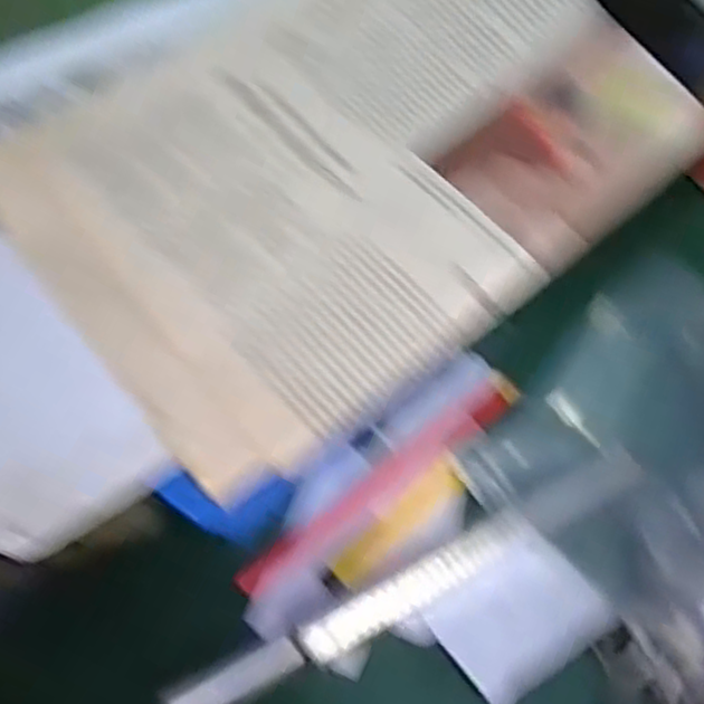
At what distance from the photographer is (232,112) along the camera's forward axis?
14.21 inches

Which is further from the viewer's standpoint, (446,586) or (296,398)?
(446,586)

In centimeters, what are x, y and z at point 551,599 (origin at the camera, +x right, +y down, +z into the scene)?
(8.9, 11.0, 35.6)

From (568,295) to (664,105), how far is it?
0.12 metres

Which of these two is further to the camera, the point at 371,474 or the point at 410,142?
the point at 371,474

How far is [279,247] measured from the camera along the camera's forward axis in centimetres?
33.8

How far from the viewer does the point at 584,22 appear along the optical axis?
14.50 inches

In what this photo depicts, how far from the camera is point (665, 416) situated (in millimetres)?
400

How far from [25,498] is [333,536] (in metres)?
0.14

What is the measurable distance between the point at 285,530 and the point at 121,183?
6.83 inches

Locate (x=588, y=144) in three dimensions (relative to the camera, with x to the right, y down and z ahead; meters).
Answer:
(0.110, -0.096, 0.358)

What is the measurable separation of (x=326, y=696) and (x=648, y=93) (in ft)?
1.02

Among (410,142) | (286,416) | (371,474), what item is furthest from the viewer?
(371,474)

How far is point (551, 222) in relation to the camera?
1.116 ft

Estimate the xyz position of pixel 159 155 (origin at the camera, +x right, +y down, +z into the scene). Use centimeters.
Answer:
(-8.5, -8.7, 35.1)

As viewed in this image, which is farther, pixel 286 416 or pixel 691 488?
pixel 691 488

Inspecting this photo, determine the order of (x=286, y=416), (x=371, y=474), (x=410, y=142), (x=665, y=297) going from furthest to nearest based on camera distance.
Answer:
(x=665, y=297), (x=371, y=474), (x=410, y=142), (x=286, y=416)

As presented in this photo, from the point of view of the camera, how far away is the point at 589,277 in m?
0.45

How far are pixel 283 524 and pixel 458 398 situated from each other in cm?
10.9

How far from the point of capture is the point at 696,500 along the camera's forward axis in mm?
374

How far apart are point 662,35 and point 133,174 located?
1.024 feet

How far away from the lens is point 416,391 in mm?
407

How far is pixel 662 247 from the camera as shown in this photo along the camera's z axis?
1.489 feet
